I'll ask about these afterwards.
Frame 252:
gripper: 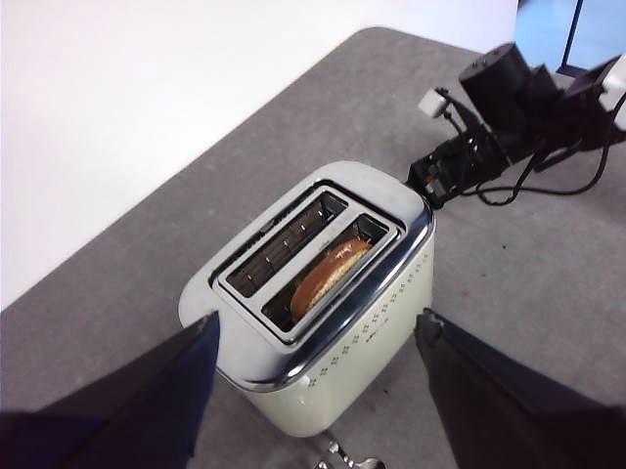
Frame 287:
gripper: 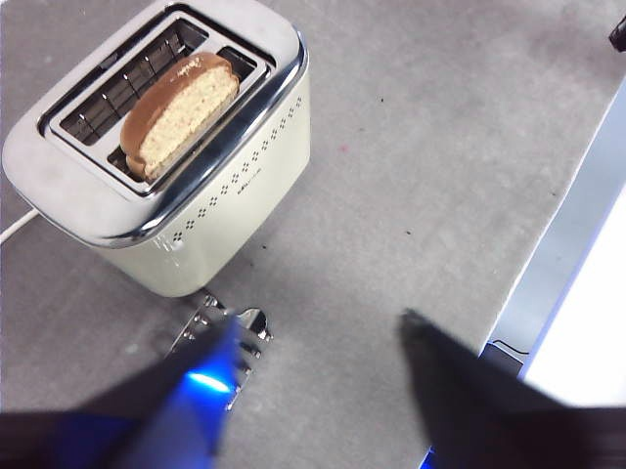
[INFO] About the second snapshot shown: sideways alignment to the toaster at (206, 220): Left 10 cm
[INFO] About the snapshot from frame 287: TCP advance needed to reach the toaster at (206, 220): 24 cm
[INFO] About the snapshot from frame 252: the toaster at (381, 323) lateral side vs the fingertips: Right
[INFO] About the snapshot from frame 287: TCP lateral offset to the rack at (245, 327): Left 8 cm
